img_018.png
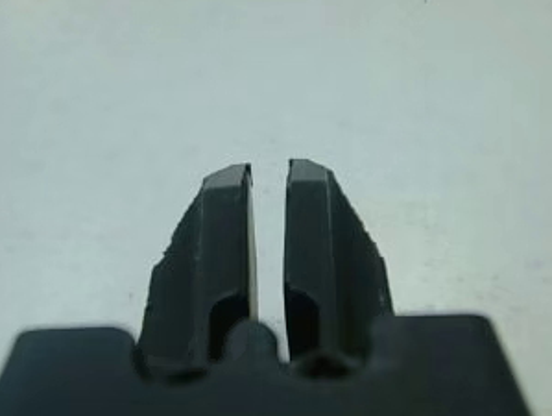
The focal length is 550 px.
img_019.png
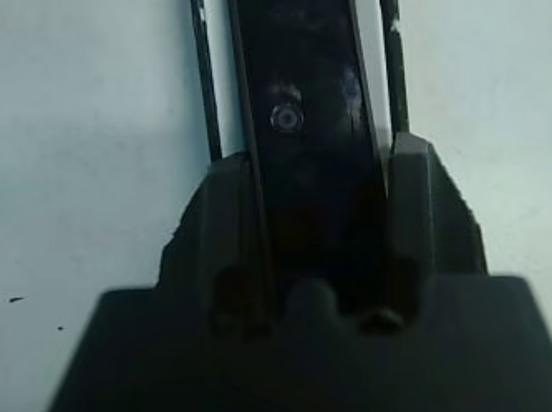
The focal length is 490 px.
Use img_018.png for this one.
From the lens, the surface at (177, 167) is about 0.174 m away.
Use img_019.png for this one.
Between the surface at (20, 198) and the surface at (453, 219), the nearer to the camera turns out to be the surface at (453, 219).
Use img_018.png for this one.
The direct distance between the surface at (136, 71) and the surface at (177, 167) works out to 0.061 m.
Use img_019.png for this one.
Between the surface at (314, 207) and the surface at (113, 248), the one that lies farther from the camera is the surface at (113, 248).
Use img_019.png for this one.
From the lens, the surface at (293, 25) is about 0.109 m away.
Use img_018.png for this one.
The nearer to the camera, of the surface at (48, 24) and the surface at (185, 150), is the surface at (185, 150).
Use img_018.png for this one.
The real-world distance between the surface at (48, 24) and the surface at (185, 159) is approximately 0.121 m.
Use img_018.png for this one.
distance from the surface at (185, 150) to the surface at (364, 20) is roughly 0.095 m
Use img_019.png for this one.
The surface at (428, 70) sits 0.137 m from the camera.
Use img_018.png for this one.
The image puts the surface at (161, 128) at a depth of 0.188 m.
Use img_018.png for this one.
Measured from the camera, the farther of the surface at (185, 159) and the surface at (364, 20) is the surface at (364, 20).
